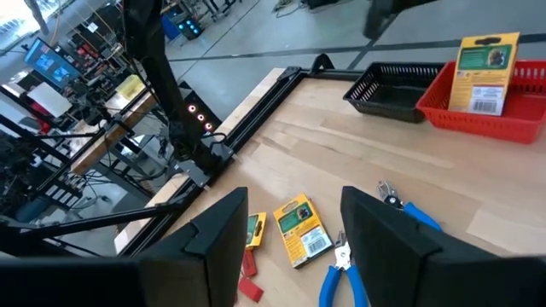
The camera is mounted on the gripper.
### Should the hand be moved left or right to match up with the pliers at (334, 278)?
right

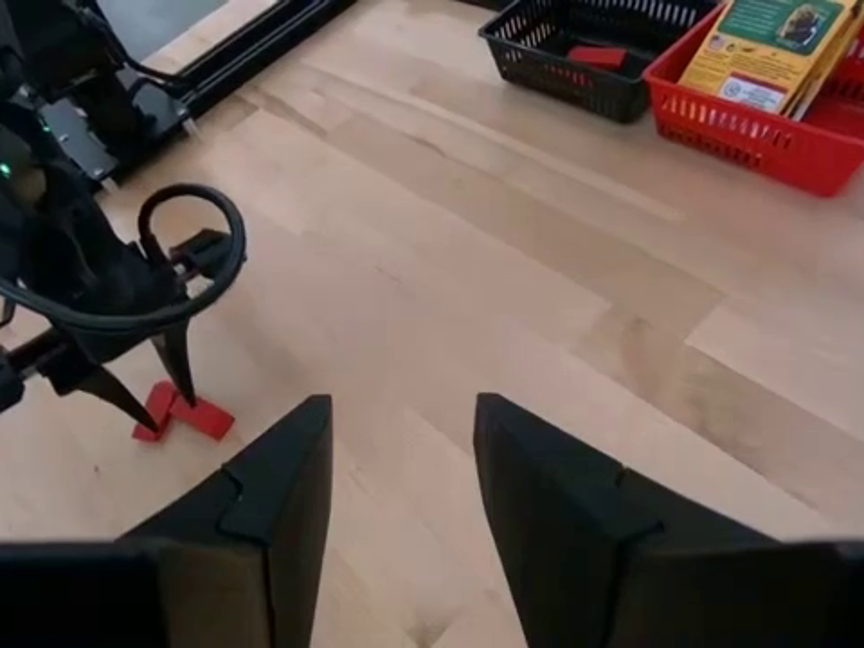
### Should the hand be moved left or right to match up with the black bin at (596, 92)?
right

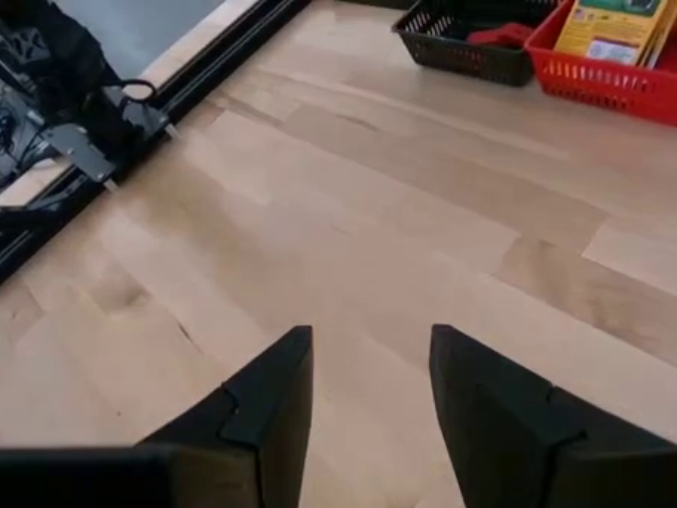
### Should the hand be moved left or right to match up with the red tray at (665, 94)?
right

